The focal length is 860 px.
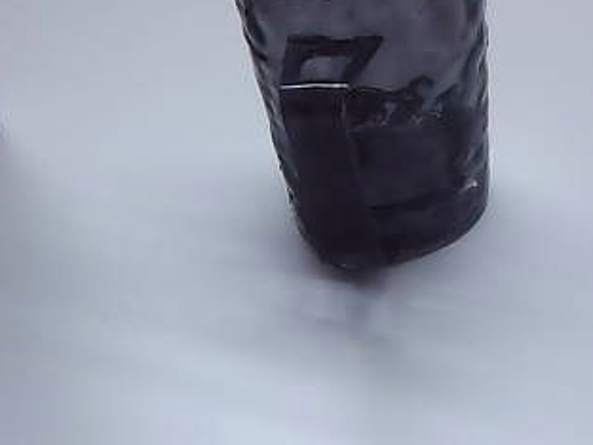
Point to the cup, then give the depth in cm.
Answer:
[363, 90], 24.9 cm

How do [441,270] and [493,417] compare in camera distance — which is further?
[441,270]

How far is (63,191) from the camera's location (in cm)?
36.4

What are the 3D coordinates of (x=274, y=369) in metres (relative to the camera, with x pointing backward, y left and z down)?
(-0.263, 0.007, 0.045)

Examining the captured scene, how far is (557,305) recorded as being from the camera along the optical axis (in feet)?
0.862

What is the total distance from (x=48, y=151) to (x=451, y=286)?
0.669ft

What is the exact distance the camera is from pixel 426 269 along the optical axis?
0.940 ft

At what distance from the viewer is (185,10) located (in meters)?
0.486

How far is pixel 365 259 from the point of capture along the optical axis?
0.288 metres

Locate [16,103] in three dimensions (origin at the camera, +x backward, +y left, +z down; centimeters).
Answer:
(-43.5, 13.7, -5.8)

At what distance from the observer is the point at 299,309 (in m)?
0.283

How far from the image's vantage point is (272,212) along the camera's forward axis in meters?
0.327

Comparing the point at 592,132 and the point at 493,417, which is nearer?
the point at 493,417

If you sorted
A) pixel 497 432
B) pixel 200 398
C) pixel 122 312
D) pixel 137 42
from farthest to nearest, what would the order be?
pixel 137 42 → pixel 122 312 → pixel 200 398 → pixel 497 432

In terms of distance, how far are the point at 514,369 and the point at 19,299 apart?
176 mm

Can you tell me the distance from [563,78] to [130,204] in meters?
0.186

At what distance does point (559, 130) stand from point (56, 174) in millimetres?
209

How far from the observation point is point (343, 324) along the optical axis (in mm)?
273
